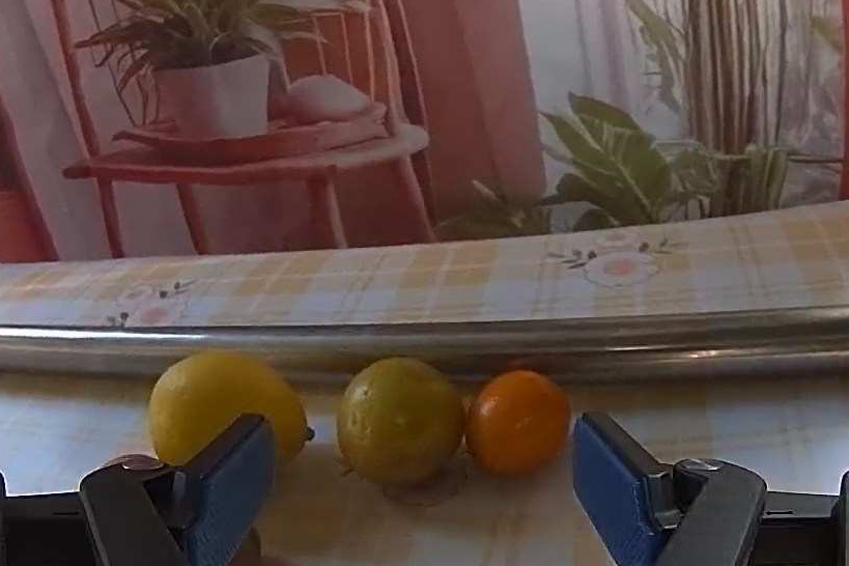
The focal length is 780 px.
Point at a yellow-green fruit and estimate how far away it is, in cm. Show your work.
Position in the image: (402, 412)
Edges: (400, 358), (400, 484)
Size in the image = 484 - 358 = 126 px
Real size ≈ 4.7 cm
Depth = focal length × real size / size in the image = 780 × 4.7 / 126 = 29.1 cm
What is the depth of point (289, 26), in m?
0.740
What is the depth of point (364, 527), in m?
0.274
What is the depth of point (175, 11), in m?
0.764
